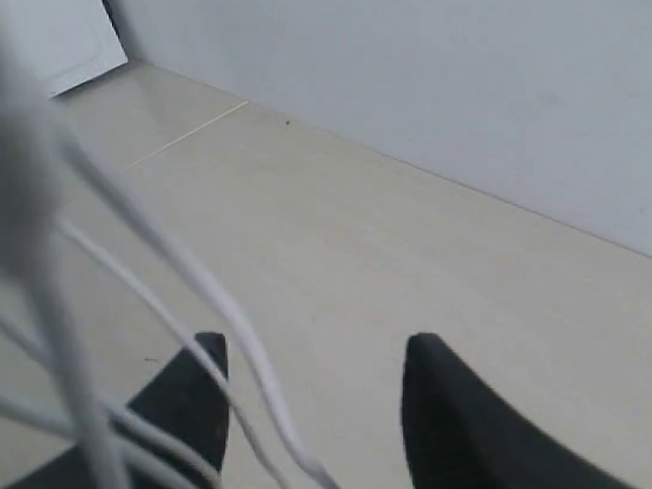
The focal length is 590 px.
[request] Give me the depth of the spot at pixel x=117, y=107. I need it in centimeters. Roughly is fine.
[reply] It's 102 centimetres away.
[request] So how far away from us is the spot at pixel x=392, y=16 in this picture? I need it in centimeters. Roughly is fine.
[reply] 58 centimetres or so.
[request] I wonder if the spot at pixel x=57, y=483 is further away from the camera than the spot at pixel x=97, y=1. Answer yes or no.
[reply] no
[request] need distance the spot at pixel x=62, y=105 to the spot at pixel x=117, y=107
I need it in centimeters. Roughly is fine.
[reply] Just about 14 centimetres.
